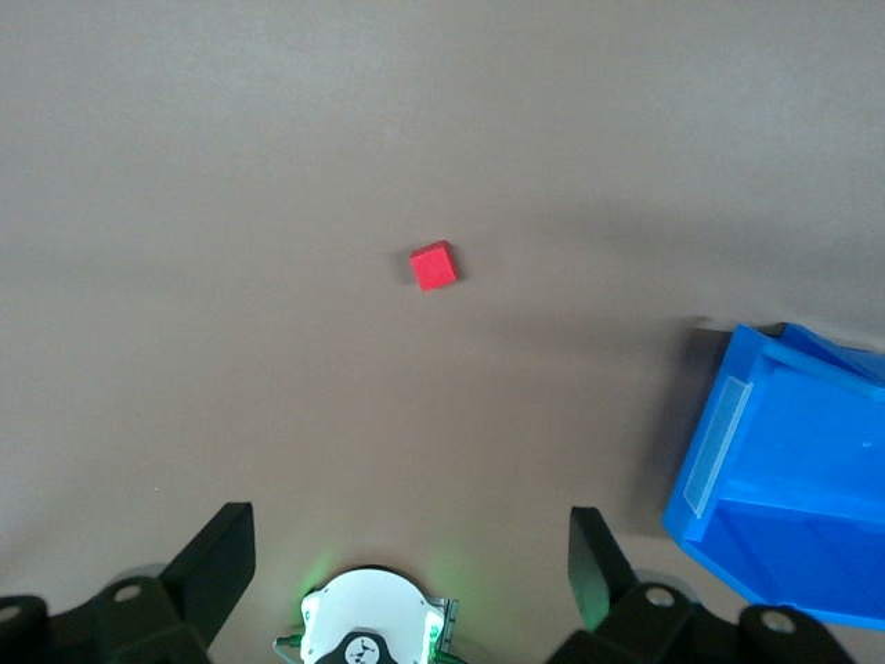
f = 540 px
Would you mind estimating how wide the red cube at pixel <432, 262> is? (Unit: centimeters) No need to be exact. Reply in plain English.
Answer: To grasp the red cube at pixel <432, 262>, the gripper must open about 4 centimeters.
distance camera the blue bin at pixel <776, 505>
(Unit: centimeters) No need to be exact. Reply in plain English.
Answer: The distance from the camera to the blue bin at pixel <776, 505> is 61 centimeters.
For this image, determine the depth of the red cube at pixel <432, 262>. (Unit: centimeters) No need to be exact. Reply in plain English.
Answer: Along the camera's viewing axis, the red cube at pixel <432, 262> is 51 centimeters out.
